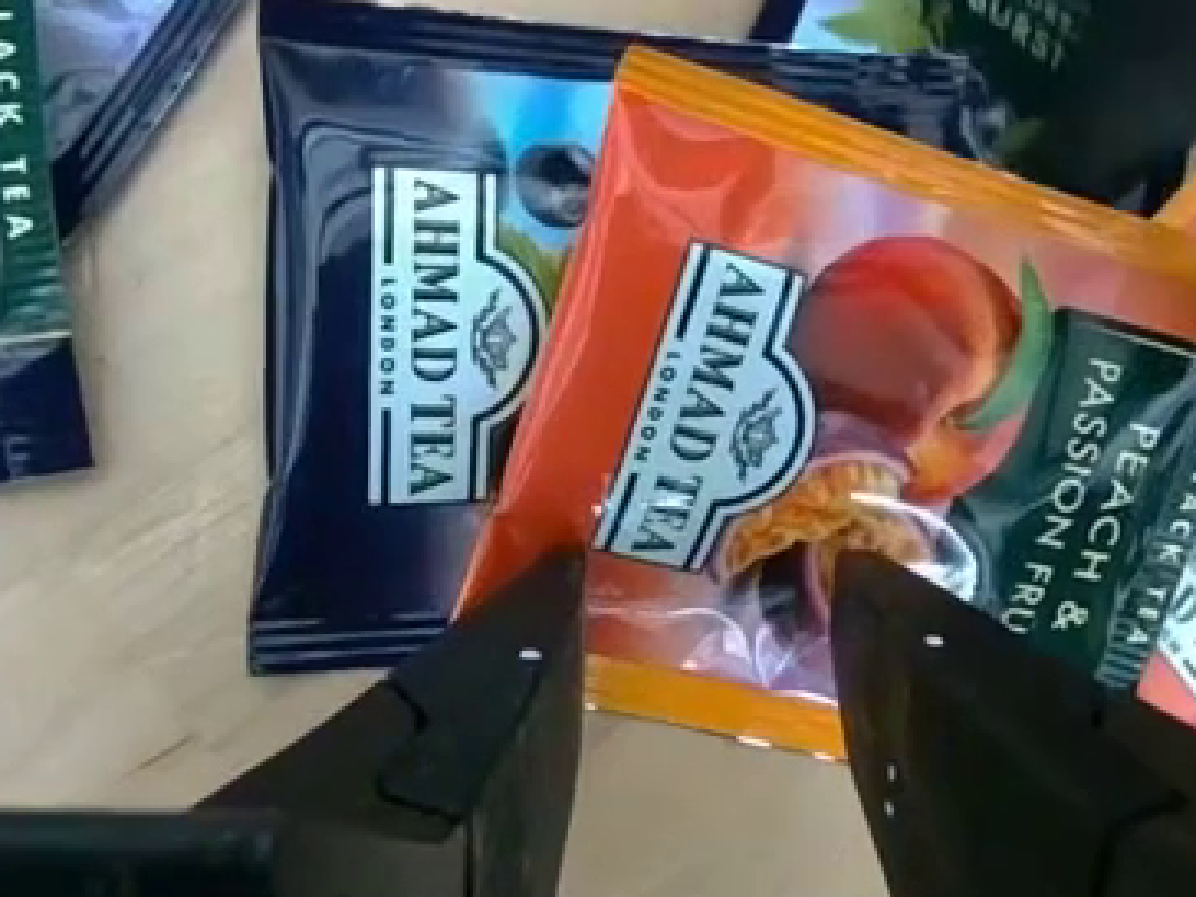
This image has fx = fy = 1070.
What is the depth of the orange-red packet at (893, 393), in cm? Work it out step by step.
True span ≈ 6.2 cm
Opposite edges: (775, 744), (971, 165)
Span in pixels = √((971 − 775)² + (744 − 165)²) = 611 px
Distance = focal length × true span / span in pixels = 1070 × 6.2 / 611 = 10.9 cm
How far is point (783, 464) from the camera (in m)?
0.107
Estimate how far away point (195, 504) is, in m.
0.099
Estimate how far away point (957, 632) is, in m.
0.080
